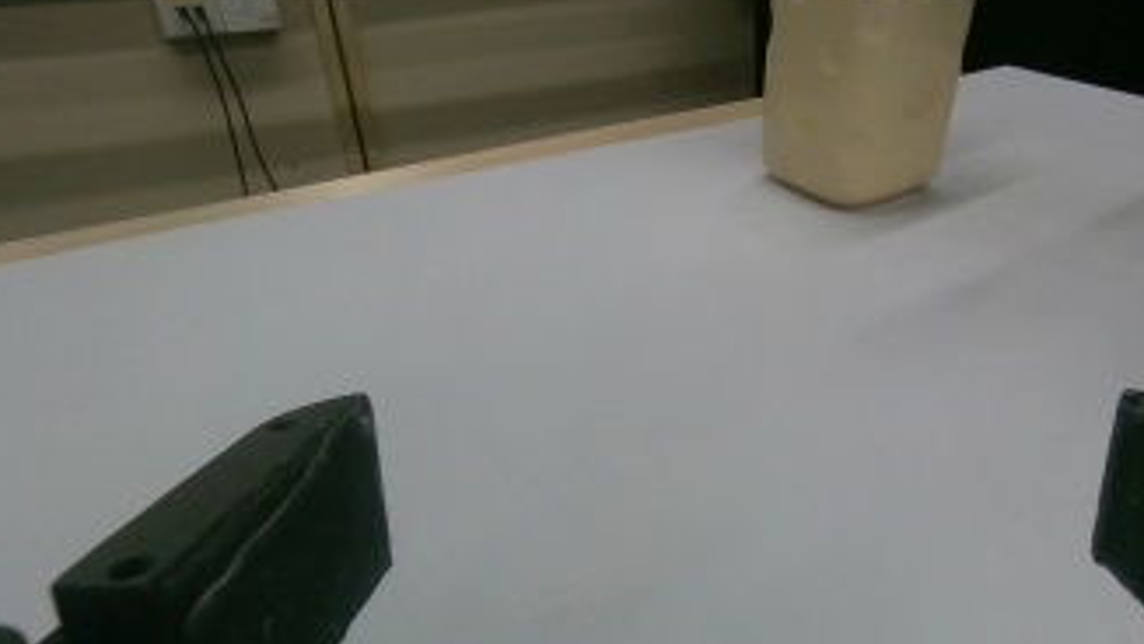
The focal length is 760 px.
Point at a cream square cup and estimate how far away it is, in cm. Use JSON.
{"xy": [869, 40], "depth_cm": 35.3}
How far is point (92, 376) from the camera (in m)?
0.28
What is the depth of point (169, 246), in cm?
36.7
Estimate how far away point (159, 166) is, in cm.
127.9
